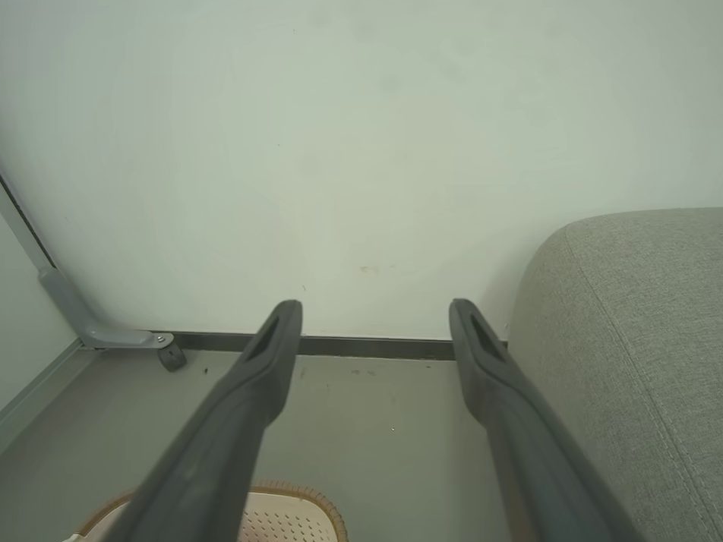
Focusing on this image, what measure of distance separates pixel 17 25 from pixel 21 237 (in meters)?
0.353

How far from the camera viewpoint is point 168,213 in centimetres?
66.0

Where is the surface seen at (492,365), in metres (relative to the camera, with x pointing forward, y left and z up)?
(0.085, -0.031, -0.022)

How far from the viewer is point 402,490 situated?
0.504 metres

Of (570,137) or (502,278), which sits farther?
(502,278)

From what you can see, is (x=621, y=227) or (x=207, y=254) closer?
(x=621, y=227)

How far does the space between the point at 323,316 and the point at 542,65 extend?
514 millimetres

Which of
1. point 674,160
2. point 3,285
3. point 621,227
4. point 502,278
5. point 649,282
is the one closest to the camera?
point 649,282

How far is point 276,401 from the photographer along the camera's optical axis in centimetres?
8.9

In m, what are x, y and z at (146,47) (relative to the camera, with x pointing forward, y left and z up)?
(0.527, 0.285, 0.297)

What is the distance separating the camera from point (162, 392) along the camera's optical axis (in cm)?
73.4

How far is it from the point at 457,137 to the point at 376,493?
50.7 cm

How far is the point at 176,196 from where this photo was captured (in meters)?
0.639

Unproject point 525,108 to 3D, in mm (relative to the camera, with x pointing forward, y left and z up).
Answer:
(459, -201, 200)

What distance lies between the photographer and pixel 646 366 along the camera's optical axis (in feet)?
0.815

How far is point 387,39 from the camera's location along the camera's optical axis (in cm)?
45.8

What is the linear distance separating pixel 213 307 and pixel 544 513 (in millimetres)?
776

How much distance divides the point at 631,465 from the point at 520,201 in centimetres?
37.9

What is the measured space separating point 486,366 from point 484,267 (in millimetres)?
527

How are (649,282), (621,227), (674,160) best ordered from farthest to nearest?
(674,160), (621,227), (649,282)

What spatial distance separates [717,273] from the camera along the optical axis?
0.942 feet

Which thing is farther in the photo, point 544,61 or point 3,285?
point 3,285

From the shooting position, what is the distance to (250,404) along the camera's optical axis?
0.078m
